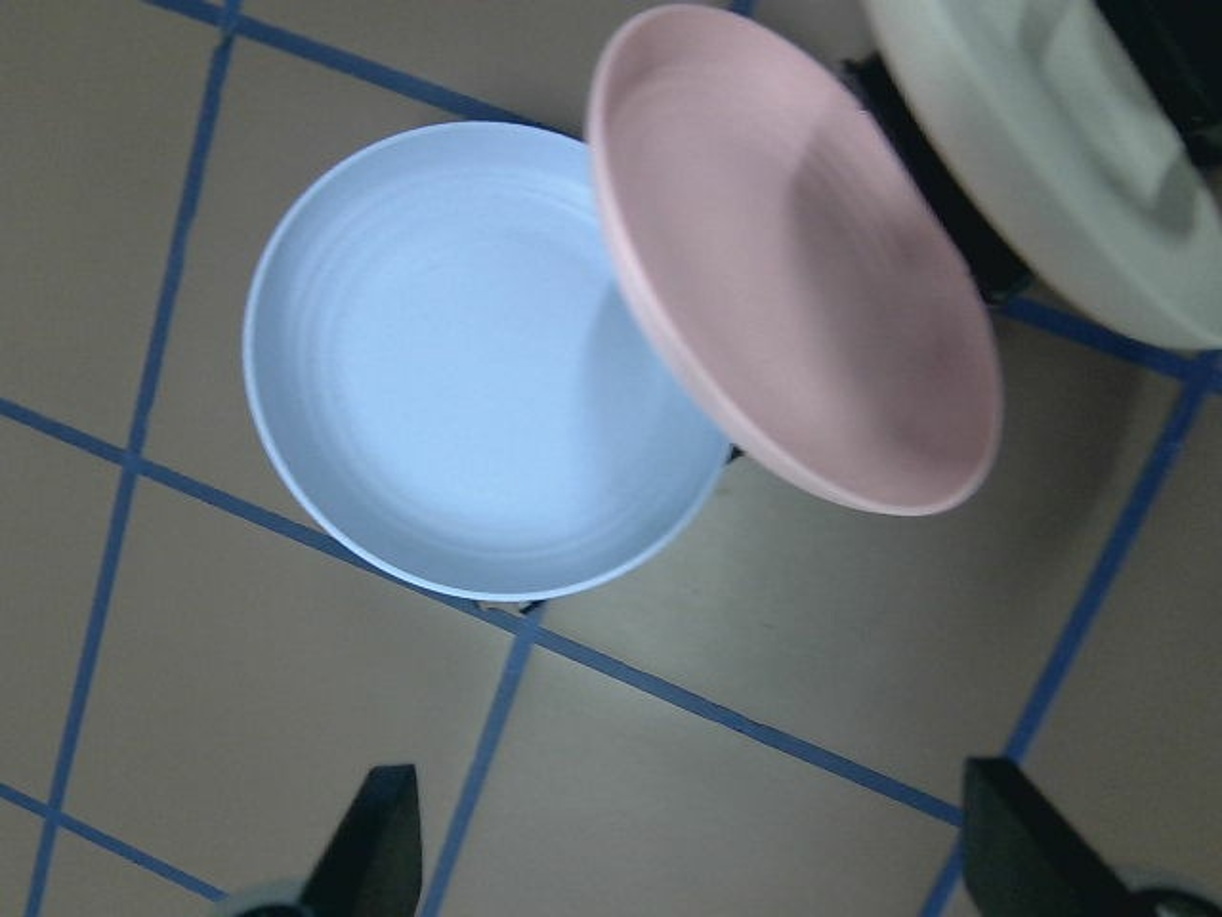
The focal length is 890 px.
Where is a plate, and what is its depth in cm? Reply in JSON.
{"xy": [464, 405], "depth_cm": 38.7}
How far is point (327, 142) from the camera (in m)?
0.43
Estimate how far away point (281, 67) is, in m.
0.43
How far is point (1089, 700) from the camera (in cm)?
41.9
